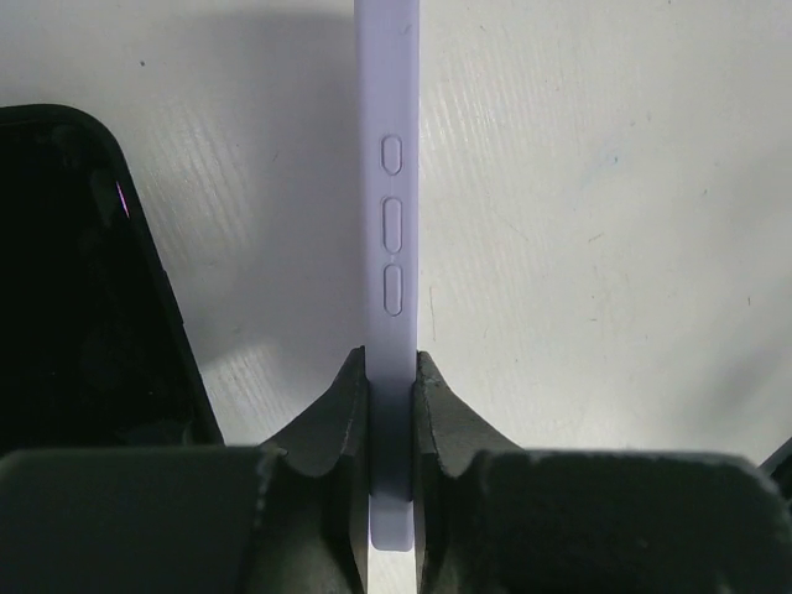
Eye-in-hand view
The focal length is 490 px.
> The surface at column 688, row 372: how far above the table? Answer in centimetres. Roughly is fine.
0 centimetres
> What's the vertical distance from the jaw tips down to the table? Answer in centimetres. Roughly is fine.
4 centimetres
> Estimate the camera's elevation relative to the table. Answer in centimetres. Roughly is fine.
16 centimetres
